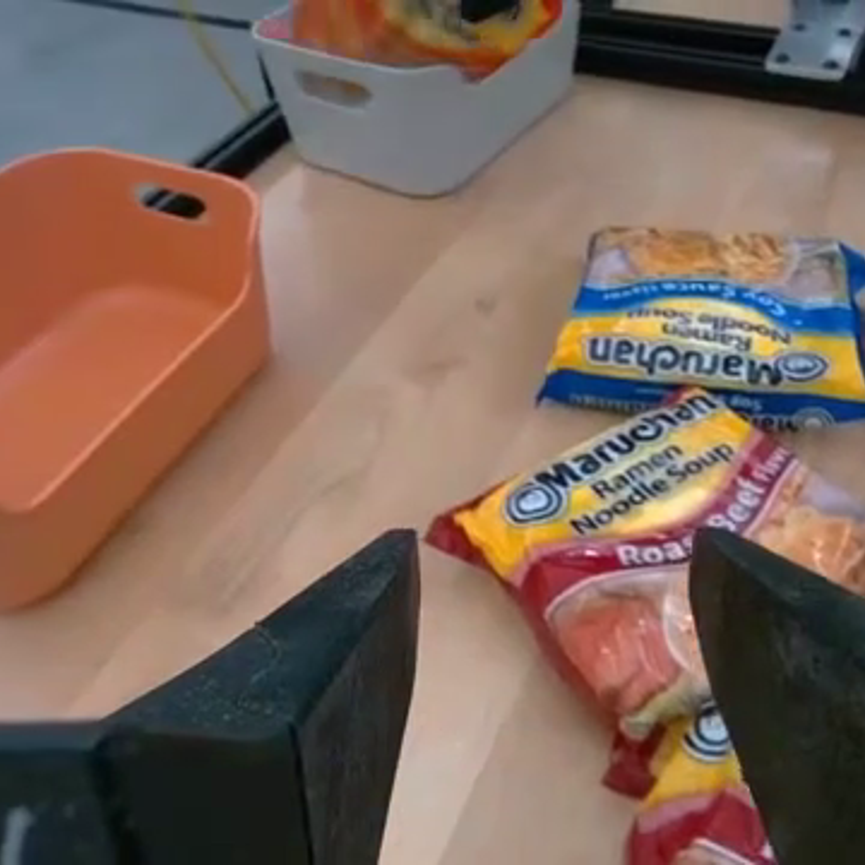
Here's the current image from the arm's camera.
Operator: how far sideways is the yellow-blue packet from the tool tip
No need to be exact.
Robot: 84 millimeters right
Operator: Along the gripper's pointing direction, would the yellow-blue packet lie beyond a 100 millimeters advance? Yes or no?
Robot: Yes
